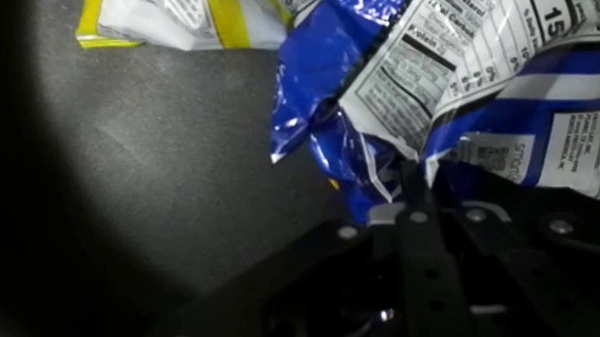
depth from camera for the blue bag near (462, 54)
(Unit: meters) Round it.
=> It's about 0.14 m away.
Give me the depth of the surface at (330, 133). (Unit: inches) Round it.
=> About 6 in.
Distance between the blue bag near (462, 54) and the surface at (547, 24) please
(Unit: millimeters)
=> Roughly 24 mm in a straight line.
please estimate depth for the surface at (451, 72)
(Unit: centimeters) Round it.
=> Depth: 14 cm.
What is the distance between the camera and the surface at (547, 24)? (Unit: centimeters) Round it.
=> Estimated at 14 cm.
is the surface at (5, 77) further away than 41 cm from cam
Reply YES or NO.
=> NO
